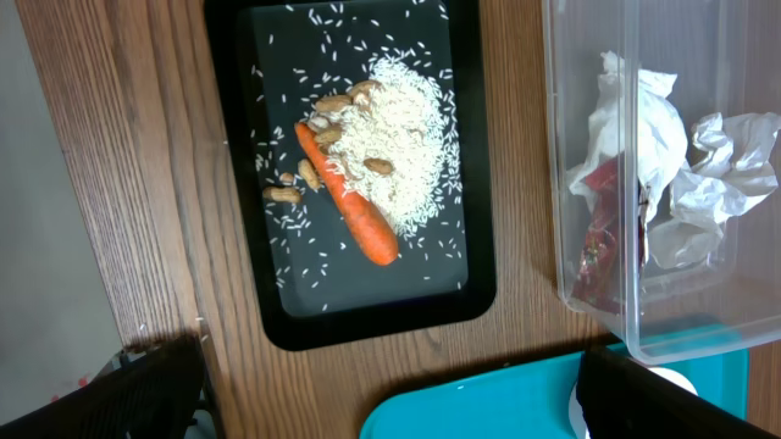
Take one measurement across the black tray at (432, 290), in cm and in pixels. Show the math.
Actual span ≈ 20.5 cm
Edge pixels: (235, 176), (487, 159)
Span in the image = sqrt((487 - 235)^2 + (176 - 159)^2) = 253 px
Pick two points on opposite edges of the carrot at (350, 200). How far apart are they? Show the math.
Actual span ≈ 12.8 cm
Edge pixels: (299, 123), (391, 261)
Span in the image = sqrt((391 - 299)^2 + (261 - 123)^2) = 166 px
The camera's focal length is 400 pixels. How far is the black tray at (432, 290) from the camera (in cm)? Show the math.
Depth = focal length * actual span / span in the image = 400 * 20.5 / 253 = 32.4 cm
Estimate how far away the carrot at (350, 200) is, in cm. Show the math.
Depth = focal length * actual span / span in the image = 400 * 12.8 / 166 = 30.8 cm
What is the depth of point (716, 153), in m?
0.324
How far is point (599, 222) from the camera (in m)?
0.322
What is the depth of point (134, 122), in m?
0.289
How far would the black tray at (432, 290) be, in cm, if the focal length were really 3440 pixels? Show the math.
Depth = focal length * actual span / span in the image = 3440 * 20.5 / 253 = 278.7 cm
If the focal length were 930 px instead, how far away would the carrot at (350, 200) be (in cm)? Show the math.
Depth = focal length * actual span / span in the image = 930 * 12.8 / 166 = 71.7 cm
